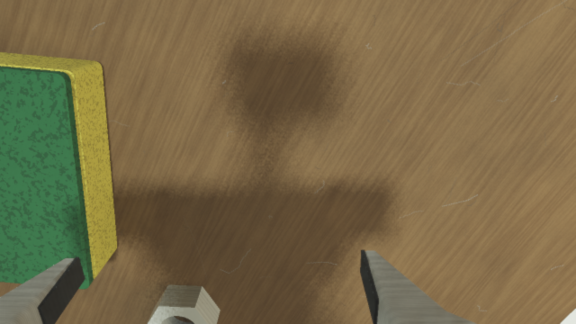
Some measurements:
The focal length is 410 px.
Report the point-to-point distance between the sponge near x=53, y=166 and the nut near x=185, y=306. Round it. Use a full sentence.
As the crow flies, the sponge near x=53, y=166 to the nut near x=185, y=306 is 9 cm.
Say which is nearer to the lens: the sponge near x=53, y=166 or the nut near x=185, y=306. Use a full sentence.
In the comparison between the sponge near x=53, y=166 and the nut near x=185, y=306, the closer to the camera is the sponge.
how far away is point x=489, y=301 from the camera in this shot
Round it. Tell me briefly.
The depth of point x=489, y=301 is 22 cm.
Ranking point x=187, y=294 and point x=247, y=73 by distance from the camera, which comes out farther? Use a full sentence.
Seen from the camera, of point x=187, y=294 and point x=247, y=73 the further one is point x=187, y=294.
Depth reading at point x=179, y=301? Round it. Tell me briefly.
The distance from the camera to point x=179, y=301 is 21 cm.
Work out how far point x=247, y=73 is from point x=489, y=301. Round it. Use a full sentence.
The direct distance between point x=247, y=73 and point x=489, y=301 works out to 18 cm.
